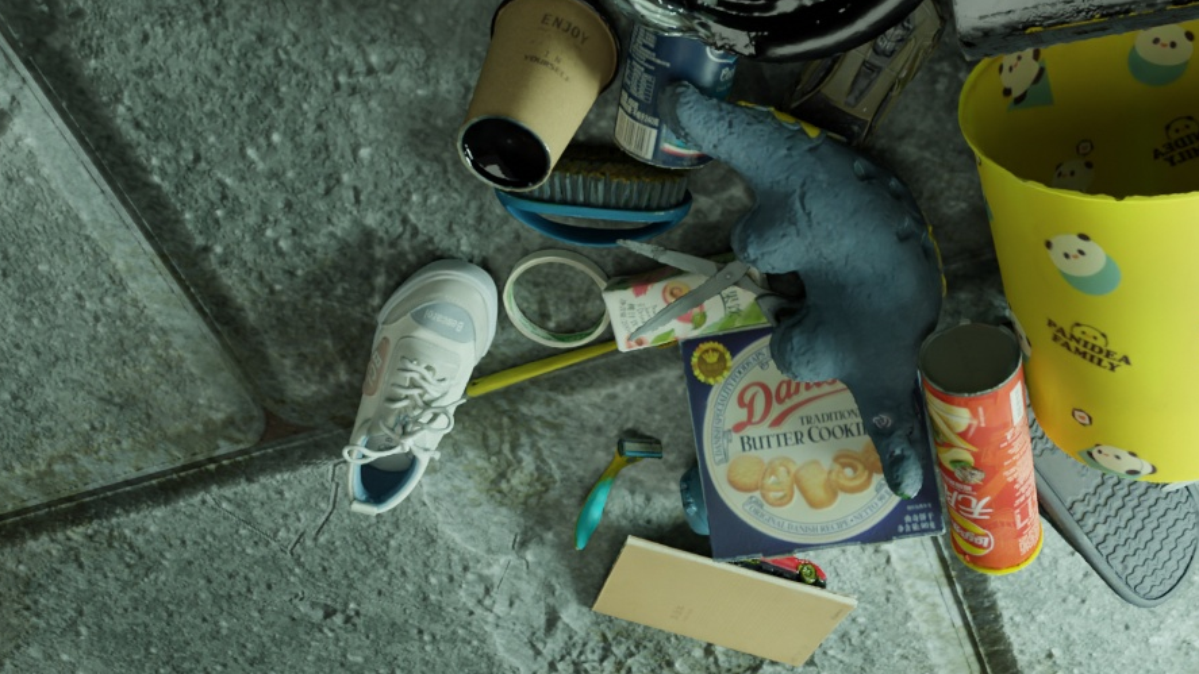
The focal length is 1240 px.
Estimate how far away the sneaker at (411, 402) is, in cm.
98.9
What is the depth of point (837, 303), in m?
0.82
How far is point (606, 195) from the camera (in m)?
0.88
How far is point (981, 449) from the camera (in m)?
0.86
